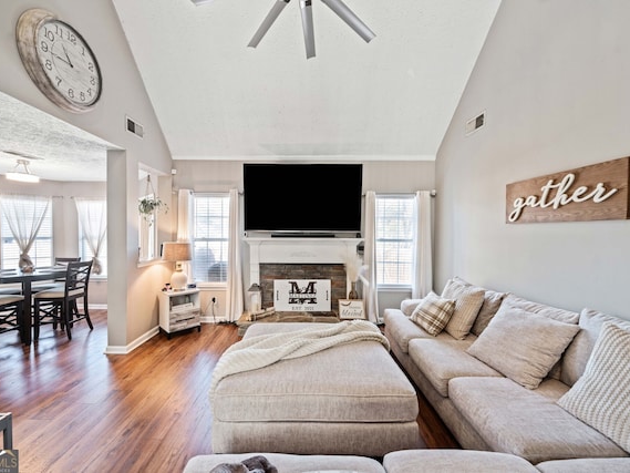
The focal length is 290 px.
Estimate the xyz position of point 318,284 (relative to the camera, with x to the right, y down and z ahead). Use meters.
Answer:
(0.04, 0.75, 4.54)

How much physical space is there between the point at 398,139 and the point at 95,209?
18.3 feet

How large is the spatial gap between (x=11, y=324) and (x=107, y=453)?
3.44 meters

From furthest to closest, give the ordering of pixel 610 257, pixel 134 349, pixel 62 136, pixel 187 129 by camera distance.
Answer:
pixel 187 129 → pixel 134 349 → pixel 62 136 → pixel 610 257

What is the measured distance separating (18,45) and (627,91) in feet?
13.7

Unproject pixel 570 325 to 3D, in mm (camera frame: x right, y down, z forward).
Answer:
(1719, 598, 2029)

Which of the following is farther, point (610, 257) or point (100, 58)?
point (100, 58)

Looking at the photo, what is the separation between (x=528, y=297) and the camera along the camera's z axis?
9.09 ft

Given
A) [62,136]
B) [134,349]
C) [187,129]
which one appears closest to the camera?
[62,136]

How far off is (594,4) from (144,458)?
14.4 feet

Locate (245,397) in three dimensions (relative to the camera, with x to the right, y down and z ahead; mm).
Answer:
(-426, 969, 1723)

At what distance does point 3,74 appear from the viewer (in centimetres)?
190

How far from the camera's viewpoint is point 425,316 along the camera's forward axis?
3.02 m

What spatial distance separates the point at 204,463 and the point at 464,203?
151 inches

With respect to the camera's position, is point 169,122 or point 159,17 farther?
point 169,122

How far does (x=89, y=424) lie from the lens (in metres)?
2.11

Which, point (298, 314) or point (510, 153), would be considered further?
point (298, 314)

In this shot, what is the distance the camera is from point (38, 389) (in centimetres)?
254

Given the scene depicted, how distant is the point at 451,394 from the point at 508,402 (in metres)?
0.36

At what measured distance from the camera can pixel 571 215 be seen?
2.32 meters

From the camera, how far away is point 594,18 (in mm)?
2167

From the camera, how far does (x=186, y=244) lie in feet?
13.6

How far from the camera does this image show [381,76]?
368 centimetres
